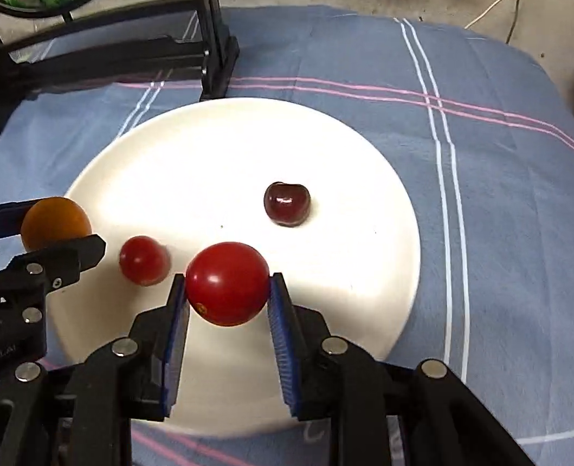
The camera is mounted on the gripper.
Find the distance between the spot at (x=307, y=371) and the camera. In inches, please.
3.0 inches.
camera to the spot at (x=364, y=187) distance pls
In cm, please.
23.5 centimetres.
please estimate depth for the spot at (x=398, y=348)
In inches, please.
7.5 inches.
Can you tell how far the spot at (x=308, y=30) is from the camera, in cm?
37.2 centimetres.
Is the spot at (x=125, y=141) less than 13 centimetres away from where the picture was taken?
No.
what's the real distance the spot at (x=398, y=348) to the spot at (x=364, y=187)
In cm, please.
11.4 centimetres.
